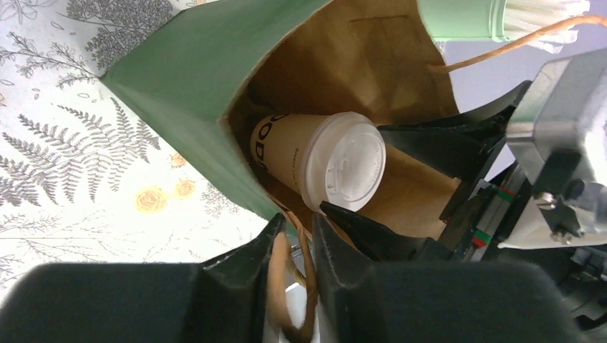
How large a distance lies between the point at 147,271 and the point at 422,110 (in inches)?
9.29

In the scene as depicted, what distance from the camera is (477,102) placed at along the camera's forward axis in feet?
2.374

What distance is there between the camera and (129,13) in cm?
29.3

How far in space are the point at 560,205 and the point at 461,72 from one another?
0.742 m

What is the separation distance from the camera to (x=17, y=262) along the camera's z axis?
29.4cm

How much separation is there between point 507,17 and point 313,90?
0.422 metres

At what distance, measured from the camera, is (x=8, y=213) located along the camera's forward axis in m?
0.279

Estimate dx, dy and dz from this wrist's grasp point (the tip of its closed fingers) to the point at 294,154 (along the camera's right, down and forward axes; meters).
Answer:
(-0.006, -0.035, 0.102)

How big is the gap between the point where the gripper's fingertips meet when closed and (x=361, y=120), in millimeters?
122

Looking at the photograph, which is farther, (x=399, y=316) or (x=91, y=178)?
(x=91, y=178)

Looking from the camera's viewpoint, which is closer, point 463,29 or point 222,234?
point 222,234

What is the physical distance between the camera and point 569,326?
0.099 ft

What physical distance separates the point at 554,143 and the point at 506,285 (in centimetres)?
8.8

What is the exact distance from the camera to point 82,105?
291 mm

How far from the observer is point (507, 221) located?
13.9 cm

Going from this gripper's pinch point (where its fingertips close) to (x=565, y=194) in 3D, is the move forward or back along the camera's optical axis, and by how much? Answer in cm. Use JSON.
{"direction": "back", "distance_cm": 5.7}

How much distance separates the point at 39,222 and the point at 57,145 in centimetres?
7.9

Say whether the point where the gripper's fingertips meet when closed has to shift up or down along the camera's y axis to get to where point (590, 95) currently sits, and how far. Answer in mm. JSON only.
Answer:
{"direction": "up", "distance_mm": 43}

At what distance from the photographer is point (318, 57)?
0.815 feet

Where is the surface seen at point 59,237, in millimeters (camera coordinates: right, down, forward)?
(-250, 64, 310)

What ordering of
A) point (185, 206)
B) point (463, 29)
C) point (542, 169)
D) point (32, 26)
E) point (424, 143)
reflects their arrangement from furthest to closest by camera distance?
point (463, 29)
point (185, 206)
point (32, 26)
point (424, 143)
point (542, 169)

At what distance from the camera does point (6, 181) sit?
271 millimetres

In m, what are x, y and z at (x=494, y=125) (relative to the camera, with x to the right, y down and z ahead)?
(0.110, -0.029, 0.176)

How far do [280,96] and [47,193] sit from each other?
0.248m

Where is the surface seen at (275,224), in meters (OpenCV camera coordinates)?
(-0.011, 0.020, 0.121)

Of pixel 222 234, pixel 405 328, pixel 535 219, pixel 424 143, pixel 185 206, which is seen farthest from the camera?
pixel 222 234

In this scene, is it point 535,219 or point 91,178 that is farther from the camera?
point 91,178
